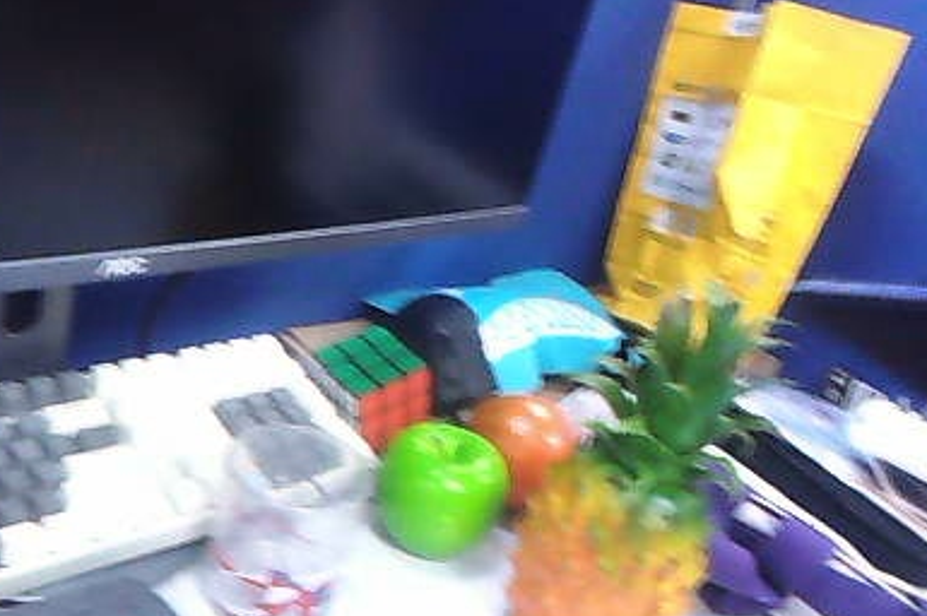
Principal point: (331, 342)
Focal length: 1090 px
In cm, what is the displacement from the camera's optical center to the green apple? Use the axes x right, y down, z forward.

6.6, 7.7, 64.7

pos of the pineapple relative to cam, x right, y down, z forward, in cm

14.7, 9.4, 56.2

